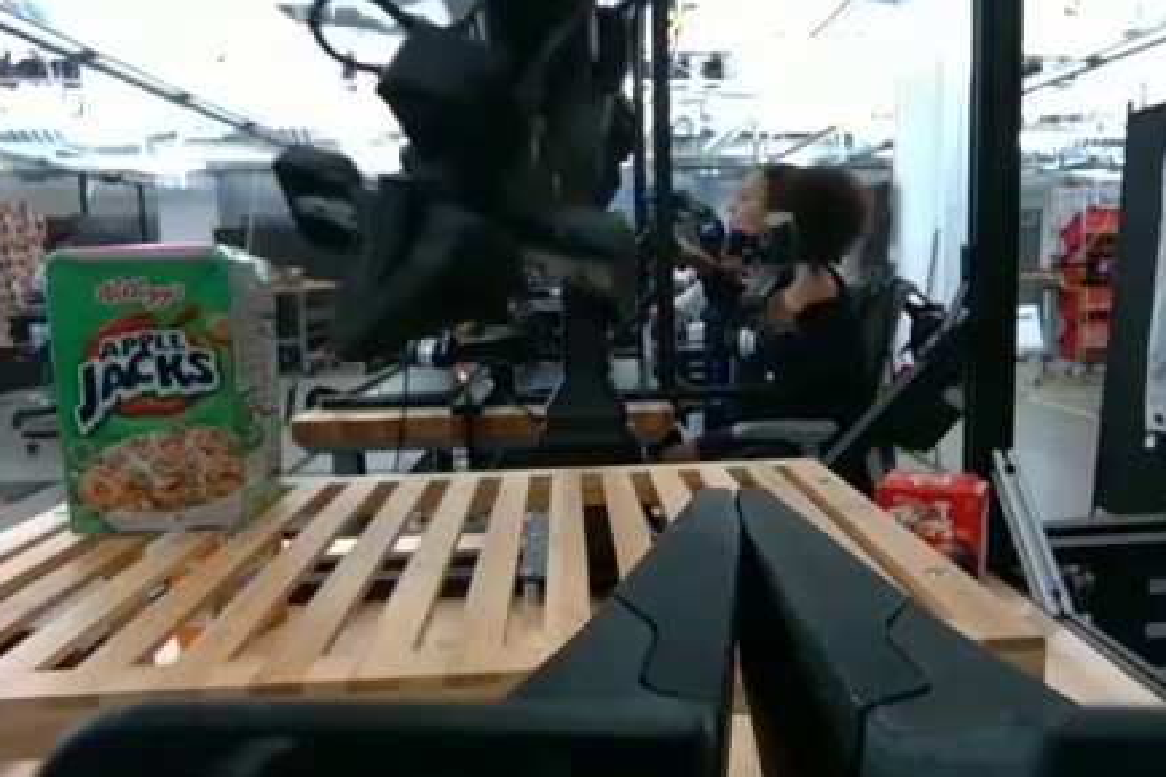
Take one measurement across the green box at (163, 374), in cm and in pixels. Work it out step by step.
Physical size ≈ 12.4 cm
Endpoints: (158, 248), (171, 529)
Size in pixels = sqrt((171 - 158)^2 + (529 - 248)^2) = 281 px
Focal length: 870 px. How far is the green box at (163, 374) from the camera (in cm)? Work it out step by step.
Depth = focal length * physical size / size in pixels = 870 * 12.4 / 281 = 38.4 cm
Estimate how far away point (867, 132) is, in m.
5.014
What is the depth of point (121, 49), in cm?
489.8
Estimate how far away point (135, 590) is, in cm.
31.7
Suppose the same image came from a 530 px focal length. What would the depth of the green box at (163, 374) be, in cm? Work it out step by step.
Depth = focal length * physical size / size in pixels = 530 * 12.4 / 281 = 23.4 cm
